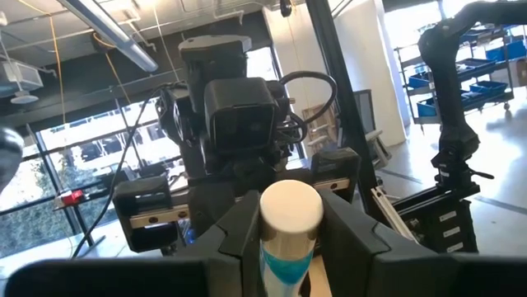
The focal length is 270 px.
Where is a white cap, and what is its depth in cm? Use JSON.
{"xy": [291, 210], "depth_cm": 9.0}
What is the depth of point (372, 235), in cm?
6.8
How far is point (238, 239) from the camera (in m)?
0.07
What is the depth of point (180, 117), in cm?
29.0
